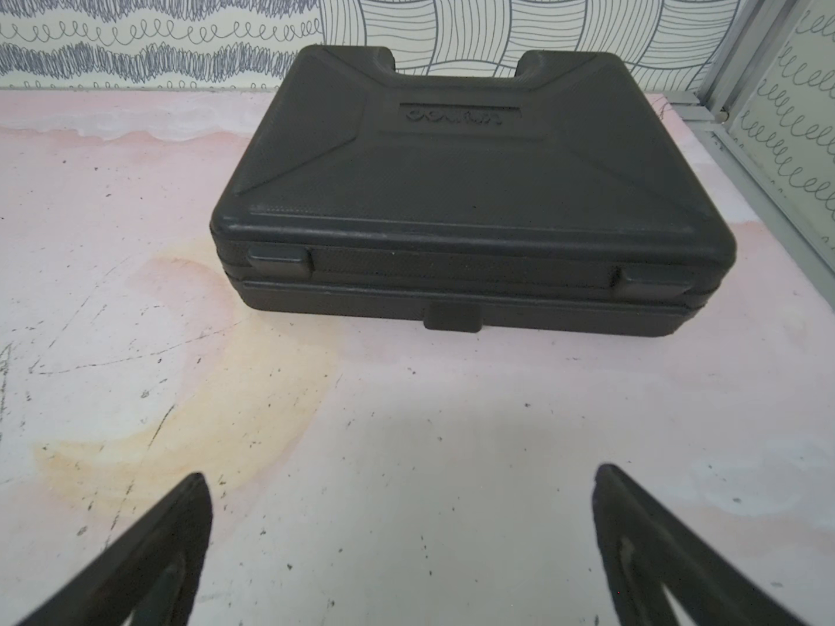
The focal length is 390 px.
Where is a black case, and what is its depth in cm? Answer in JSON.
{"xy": [471, 192], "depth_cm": 18.0}
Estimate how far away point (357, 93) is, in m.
0.238
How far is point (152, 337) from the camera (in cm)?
20.9
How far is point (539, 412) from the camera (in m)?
0.183
